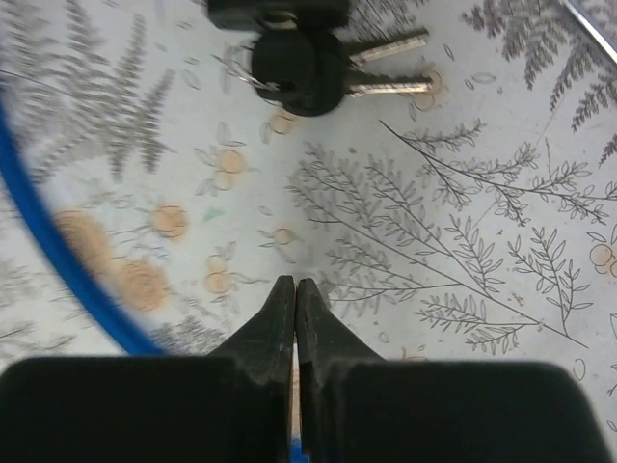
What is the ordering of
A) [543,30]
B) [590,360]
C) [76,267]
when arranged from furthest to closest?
[76,267] > [590,360] > [543,30]

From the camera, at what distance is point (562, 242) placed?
183mm

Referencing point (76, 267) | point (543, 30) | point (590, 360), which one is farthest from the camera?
point (76, 267)

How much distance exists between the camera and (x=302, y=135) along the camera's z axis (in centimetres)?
19.0

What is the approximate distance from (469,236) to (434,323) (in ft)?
0.145

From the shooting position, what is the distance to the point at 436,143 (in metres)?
0.183

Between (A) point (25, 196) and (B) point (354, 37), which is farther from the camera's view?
(A) point (25, 196)

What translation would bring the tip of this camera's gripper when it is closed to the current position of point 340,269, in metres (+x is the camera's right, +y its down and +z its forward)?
(0.019, -0.002, 0.050)

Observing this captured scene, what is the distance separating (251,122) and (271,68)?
0.104 feet

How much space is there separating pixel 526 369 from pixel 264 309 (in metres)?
0.082

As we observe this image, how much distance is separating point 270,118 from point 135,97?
67 millimetres

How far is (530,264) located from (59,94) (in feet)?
0.778

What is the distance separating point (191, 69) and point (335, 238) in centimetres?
10.2

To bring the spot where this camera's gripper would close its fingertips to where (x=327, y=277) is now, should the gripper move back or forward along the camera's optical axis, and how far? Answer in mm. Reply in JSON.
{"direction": "forward", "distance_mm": 52}

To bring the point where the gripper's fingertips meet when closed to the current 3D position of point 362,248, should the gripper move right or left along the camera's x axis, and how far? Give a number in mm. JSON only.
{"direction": "right", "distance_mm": 29}

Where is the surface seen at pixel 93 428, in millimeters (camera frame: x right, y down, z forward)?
(-16, 15, 30)

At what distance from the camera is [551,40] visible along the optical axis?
16.9 centimetres

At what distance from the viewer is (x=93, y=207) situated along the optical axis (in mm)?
211

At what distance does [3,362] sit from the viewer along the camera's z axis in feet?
0.781

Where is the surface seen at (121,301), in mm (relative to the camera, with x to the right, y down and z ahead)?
(-100, 37, 219)

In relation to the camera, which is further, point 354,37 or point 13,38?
point 13,38

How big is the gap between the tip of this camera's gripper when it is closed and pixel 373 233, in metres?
0.059

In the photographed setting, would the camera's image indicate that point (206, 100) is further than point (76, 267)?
No

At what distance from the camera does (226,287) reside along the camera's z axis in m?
0.209

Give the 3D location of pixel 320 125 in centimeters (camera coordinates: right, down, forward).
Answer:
(0.5, -4.7, 18.8)

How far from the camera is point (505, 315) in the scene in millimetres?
193

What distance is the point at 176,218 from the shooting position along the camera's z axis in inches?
8.10
